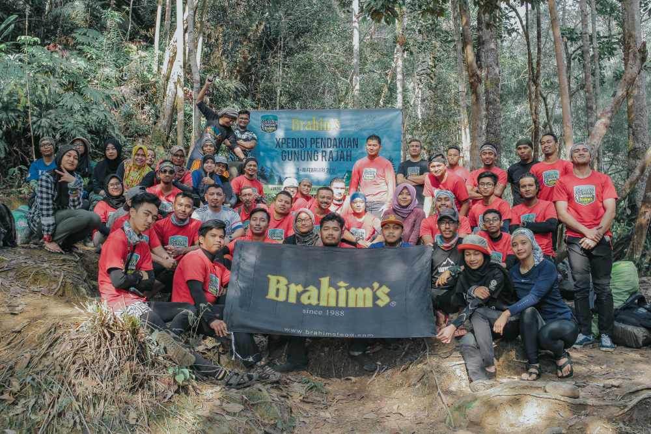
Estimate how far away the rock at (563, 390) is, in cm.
461.7
